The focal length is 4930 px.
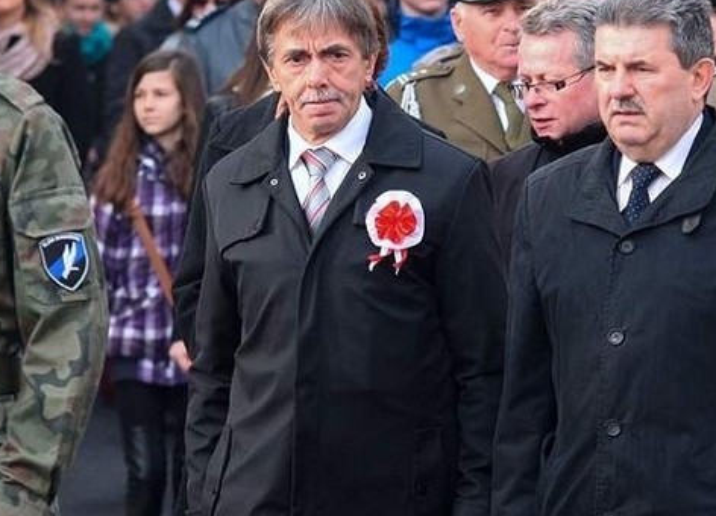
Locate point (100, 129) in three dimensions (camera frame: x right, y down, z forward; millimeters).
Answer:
(-1146, -572, 21995)

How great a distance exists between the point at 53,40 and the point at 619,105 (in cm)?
1200

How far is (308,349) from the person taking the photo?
32.0 ft

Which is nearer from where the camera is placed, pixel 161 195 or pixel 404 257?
pixel 404 257

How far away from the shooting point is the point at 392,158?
9925 millimetres

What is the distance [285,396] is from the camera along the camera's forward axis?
9793 mm

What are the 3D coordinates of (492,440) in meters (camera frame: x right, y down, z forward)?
(0.27, 0.36, 9.74)

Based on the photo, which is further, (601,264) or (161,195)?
(161,195)

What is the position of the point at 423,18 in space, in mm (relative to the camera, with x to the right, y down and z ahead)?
(223, -809, 16693)

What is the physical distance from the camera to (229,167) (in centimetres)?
1022

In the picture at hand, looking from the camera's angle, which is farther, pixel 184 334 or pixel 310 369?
pixel 184 334

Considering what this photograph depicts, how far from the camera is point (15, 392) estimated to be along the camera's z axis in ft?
30.2

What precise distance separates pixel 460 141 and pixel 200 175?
59.9 inches

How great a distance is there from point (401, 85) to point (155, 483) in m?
2.38

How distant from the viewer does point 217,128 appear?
11875mm

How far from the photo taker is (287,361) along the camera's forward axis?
9786mm

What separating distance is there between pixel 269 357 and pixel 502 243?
148 cm

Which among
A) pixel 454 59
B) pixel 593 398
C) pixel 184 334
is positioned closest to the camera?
pixel 593 398

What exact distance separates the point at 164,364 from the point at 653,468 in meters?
6.92

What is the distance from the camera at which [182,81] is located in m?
16.2

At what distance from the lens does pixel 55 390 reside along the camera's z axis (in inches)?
355

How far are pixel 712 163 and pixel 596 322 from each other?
1.23 ft

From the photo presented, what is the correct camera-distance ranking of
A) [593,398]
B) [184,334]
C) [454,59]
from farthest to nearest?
[454,59], [184,334], [593,398]
